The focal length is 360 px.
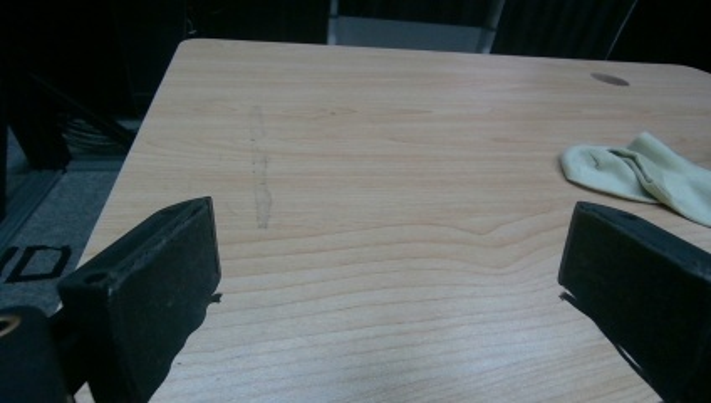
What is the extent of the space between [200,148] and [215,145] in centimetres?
1.1

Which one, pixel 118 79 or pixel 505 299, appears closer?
pixel 505 299

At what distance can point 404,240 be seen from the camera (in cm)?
19.4

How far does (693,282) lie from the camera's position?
5.9 cm

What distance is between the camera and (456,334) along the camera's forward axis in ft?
0.496

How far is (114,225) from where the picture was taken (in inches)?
7.18

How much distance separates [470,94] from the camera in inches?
15.18

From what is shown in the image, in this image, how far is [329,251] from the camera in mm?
183

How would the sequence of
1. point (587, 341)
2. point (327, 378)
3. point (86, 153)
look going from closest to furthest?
point (327, 378) → point (587, 341) → point (86, 153)

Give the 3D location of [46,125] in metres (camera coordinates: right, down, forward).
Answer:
(-0.894, -0.220, 1.046)

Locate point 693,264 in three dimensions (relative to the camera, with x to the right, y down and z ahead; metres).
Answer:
(0.057, 0.011, 0.061)

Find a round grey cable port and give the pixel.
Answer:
[609, 79]

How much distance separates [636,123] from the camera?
372mm

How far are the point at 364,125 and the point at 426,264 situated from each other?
0.506 ft

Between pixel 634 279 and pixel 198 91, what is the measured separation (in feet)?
1.092

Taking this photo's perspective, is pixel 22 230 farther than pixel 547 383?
Yes

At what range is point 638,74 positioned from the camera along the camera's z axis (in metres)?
0.538

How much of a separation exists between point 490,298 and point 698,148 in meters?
0.326
